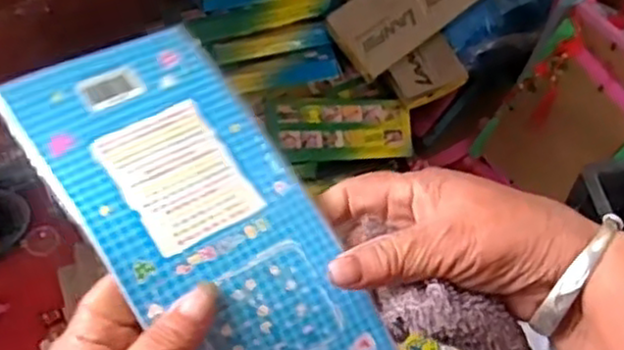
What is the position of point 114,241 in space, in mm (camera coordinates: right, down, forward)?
(-83, 29, 304)

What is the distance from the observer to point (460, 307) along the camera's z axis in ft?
1.025

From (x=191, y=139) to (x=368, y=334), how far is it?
0.123 m

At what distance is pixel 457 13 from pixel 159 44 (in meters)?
0.609

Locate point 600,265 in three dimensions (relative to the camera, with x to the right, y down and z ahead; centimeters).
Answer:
(12.3, 3.9, 29.9)

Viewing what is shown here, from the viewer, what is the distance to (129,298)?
0.302 metres

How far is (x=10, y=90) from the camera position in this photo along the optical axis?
1.092 feet

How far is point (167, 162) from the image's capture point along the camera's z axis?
13.04 inches

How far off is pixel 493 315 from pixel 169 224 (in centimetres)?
15.0

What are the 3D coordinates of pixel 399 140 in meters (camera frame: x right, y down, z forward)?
(0.109, -0.040, 0.885)

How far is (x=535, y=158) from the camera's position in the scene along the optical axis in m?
0.858

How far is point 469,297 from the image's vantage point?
1.040ft

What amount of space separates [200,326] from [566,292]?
15.8cm

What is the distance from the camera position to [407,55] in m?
0.881

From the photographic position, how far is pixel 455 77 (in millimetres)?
885

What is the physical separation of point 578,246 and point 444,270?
58 mm

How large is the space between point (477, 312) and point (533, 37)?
25.60 inches

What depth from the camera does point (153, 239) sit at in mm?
309
